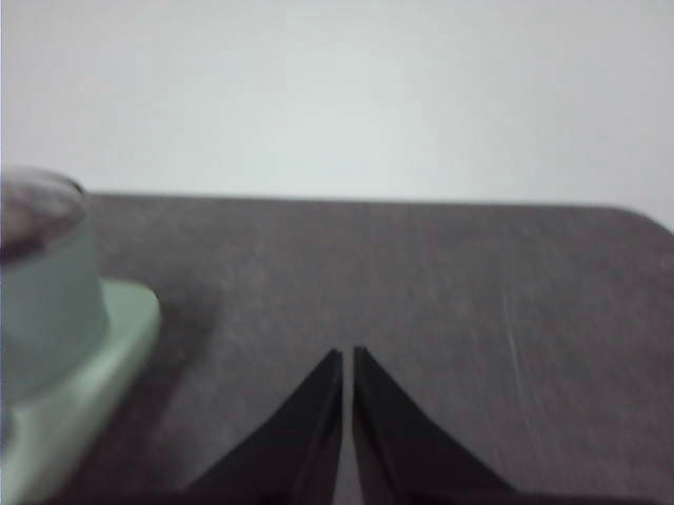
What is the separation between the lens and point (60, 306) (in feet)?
0.843

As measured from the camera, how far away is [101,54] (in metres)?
0.659

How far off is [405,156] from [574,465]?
0.497 meters

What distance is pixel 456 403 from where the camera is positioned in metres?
0.341

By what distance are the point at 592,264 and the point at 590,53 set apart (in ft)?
0.968

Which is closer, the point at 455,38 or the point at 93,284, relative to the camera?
the point at 93,284

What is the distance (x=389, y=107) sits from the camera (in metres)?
0.678

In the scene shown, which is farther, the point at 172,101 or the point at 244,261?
the point at 172,101

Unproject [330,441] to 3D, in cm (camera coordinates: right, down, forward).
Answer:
(-0.3, 3.9, 9.6)

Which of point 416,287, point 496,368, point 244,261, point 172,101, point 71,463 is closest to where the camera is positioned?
point 71,463

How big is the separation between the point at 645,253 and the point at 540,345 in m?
0.283

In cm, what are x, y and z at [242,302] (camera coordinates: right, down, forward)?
(-9.8, 4.9, 45.5)

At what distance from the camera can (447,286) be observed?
493mm

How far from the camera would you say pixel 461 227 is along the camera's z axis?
64.3 centimetres

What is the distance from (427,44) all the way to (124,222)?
46.6 centimetres

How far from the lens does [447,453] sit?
0.075 m

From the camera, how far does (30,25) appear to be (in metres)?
0.644

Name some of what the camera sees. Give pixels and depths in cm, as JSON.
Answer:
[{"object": "pot", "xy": [42, 279], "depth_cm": 24.2}]
